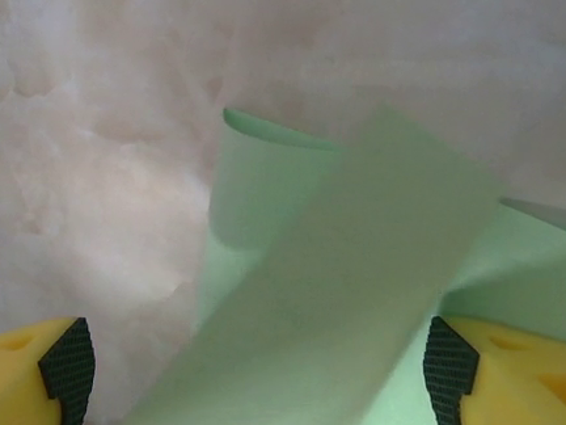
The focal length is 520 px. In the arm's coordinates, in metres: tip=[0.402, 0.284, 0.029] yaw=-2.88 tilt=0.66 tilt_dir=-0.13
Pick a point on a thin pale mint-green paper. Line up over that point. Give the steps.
Thin pale mint-green paper: at (279, 374)
Spot straight below the gripper: (310, 302)
Error right in the image: about -0.008 m
Error up in the image: about -0.021 m
Image right, in the arm's axes = (cos(yaw), sin(yaw)) = (cos(-2.88), sin(-2.88)) = (-0.966, -0.259)
Image up, in the arm's axes = (-sin(yaw), cos(yaw)) = (0.259, -0.966)
Move = error right * image right + error up * image up = -0.008 * (-0.966, -0.259) + (-0.021) * (0.259, -0.966) = (0.002, 0.022) m
New position = tip + move = (0.402, 0.284) + (0.002, 0.022) = (0.404, 0.306) m
Length of the move = sqrt(0.002^2 + 0.022^2) = 0.022 m
Lined up already (within 0.02 m)? 0.022 >= 0.02, so no
